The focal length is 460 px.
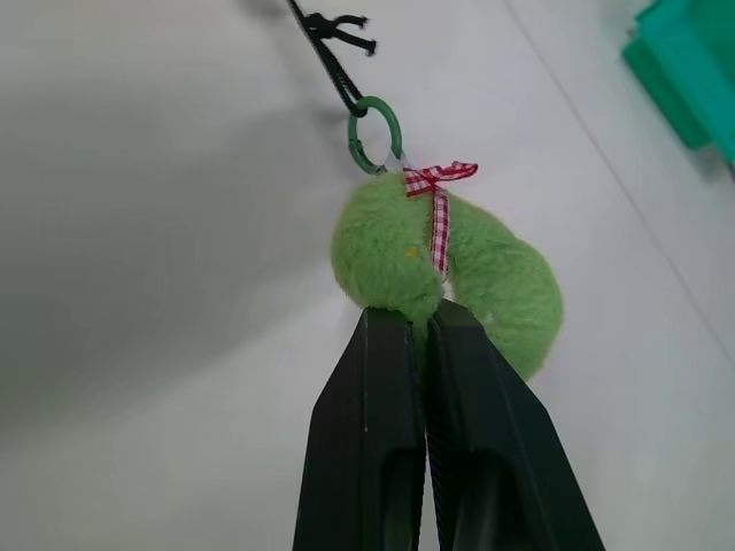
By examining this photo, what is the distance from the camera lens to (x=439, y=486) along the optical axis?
7.0cm

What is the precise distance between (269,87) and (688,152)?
0.359 metres

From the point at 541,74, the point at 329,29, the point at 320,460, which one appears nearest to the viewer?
the point at 320,460

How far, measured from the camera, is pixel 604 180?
0.283m

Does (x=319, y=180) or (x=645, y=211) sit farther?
(x=645, y=211)

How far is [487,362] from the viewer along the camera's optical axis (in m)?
0.072

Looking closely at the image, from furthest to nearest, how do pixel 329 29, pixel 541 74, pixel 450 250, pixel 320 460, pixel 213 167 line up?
pixel 541 74 > pixel 329 29 > pixel 213 167 > pixel 450 250 > pixel 320 460

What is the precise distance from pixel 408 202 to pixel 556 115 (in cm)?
21.9

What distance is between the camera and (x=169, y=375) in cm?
12.3

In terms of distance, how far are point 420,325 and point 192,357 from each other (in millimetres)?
73

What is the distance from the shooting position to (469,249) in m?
0.109

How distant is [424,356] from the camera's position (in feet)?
0.271

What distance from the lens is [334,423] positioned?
64mm

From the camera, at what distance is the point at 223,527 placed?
0.117 meters

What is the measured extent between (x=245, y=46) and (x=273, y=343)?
109 millimetres

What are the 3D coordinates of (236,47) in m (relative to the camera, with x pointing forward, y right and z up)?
(0.163, -0.046, 0.082)

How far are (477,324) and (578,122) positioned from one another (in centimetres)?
25.8

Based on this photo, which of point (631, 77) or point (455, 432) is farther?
point (631, 77)

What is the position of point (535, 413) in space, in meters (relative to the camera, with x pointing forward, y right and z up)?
(0.066, 0.025, -0.020)

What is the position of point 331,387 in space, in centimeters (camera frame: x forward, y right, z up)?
(6.9, -0.5, -1.7)

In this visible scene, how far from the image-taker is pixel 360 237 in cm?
9.4

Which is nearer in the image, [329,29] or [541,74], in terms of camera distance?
[329,29]

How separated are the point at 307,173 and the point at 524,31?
0.208 metres
